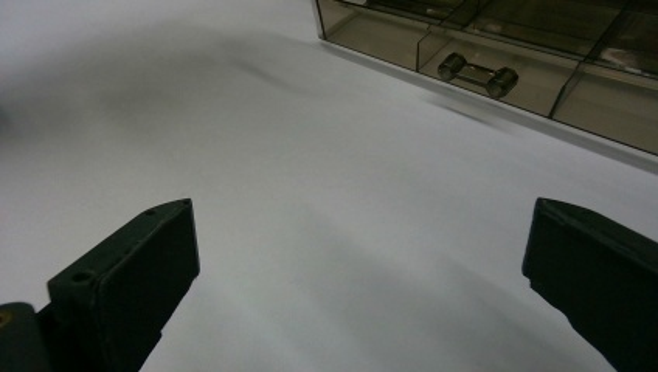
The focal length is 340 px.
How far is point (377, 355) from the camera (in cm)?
11.1
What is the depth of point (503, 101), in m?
0.164
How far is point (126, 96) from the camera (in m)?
0.236
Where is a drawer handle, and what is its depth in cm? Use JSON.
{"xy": [498, 81], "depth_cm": 14.9}
